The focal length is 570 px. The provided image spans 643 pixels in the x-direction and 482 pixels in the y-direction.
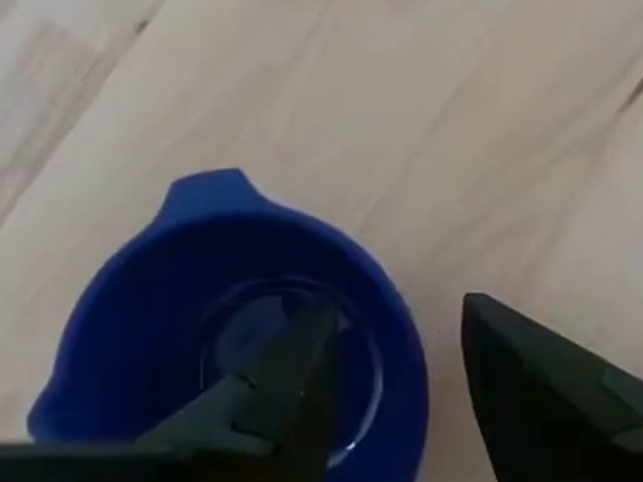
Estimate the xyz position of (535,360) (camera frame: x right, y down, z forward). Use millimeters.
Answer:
(30, 16, 77)

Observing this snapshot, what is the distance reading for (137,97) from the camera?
0.18m

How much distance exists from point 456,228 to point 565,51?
5.9 cm

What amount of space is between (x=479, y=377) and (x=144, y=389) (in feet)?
0.26

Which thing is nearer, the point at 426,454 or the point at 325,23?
the point at 426,454

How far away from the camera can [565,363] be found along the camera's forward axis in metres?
0.08

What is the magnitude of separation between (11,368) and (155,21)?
0.376ft

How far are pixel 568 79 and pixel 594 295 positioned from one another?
60mm

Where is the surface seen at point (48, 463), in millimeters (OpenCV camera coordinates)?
(-16, 13, 35)

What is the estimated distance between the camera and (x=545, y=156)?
152 millimetres

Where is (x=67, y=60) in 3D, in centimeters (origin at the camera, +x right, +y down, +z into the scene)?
(-8.2, -5.8, 18.7)

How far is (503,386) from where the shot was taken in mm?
85

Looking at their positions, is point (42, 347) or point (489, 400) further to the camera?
point (42, 347)

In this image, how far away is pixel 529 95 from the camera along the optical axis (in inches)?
6.11

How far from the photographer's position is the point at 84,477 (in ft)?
0.11

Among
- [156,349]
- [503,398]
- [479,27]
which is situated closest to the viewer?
[503,398]

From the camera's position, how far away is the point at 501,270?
0.490ft

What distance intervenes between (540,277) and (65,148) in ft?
0.48

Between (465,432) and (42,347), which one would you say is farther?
(42,347)

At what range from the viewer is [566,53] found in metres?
0.15

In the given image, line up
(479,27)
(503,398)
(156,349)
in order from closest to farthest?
1. (503,398)
2. (156,349)
3. (479,27)

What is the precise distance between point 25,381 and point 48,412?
6.9cm

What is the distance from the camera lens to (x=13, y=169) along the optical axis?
184mm
